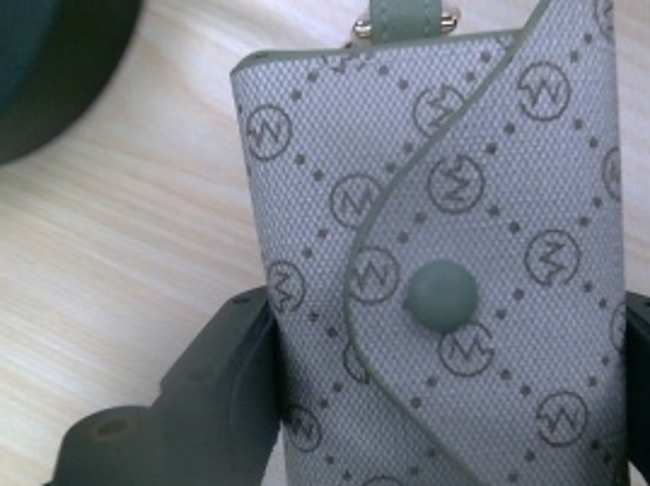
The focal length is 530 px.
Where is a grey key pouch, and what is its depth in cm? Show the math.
Position in the image: (450, 301)
Opposite edges: (272, 299), (622, 285)
Span in the image = sqrt((622 - 272)**2 + (299 - 285)**2) = 350 px
Actual span ~ 5.2 cm
Depth = focal length * actual span / span in the image = 530 * 5.2 / 350 = 7.9 cm
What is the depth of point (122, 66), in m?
0.161
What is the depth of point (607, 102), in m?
0.071
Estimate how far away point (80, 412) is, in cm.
18.5
